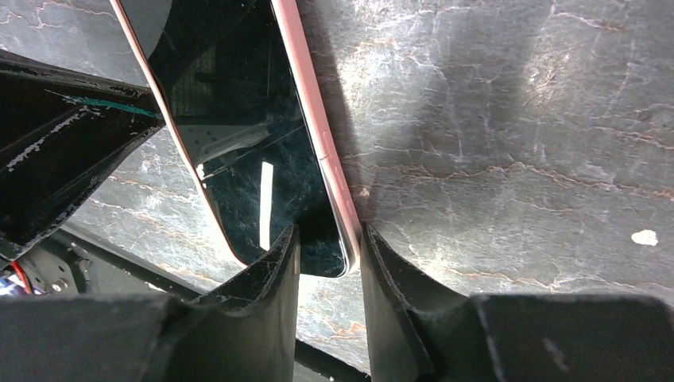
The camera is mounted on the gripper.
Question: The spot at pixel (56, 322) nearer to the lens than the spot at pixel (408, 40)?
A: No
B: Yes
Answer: B

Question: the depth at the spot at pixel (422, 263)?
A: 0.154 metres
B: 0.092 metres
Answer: A

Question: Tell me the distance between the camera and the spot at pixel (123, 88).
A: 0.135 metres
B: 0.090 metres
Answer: A

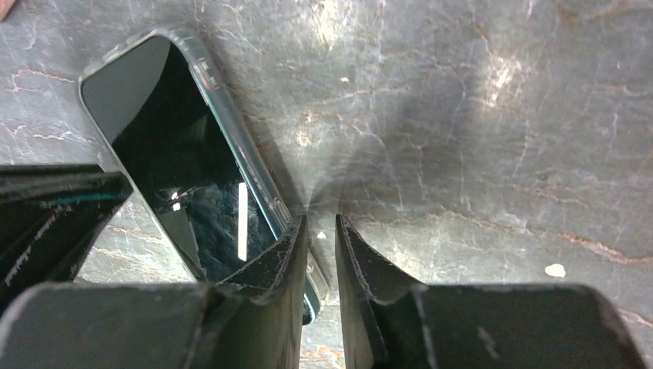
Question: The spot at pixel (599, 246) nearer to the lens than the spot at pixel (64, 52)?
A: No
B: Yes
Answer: B

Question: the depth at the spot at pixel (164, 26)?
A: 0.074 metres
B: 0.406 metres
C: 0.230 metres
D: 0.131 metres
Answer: D

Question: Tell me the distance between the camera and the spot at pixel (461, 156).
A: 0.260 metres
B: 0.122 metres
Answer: B

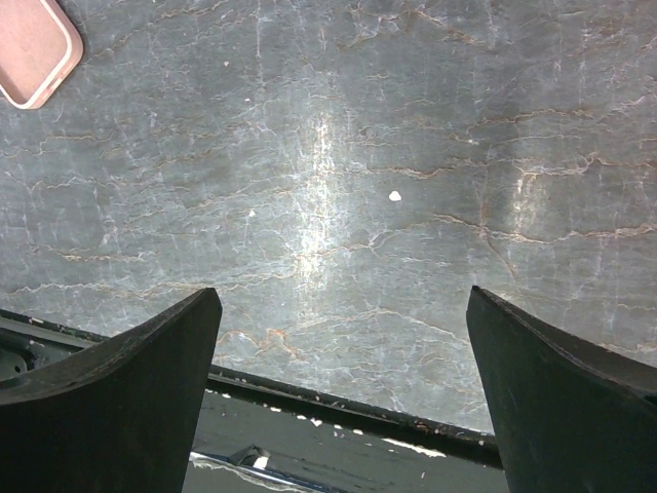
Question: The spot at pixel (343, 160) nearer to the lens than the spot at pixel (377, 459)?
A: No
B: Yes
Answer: B

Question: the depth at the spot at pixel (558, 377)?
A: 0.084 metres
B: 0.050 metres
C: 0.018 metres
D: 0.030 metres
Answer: A

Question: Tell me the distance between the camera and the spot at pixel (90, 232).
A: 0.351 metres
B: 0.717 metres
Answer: A

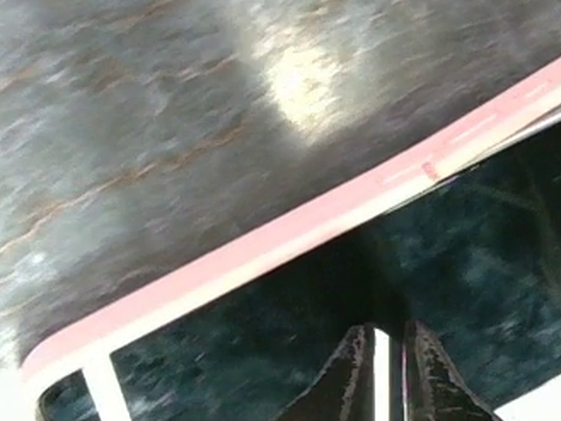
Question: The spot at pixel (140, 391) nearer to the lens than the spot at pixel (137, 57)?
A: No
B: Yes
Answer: A

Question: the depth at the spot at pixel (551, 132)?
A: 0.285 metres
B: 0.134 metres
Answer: B

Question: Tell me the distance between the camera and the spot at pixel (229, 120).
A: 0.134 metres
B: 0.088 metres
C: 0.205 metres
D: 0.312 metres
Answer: A

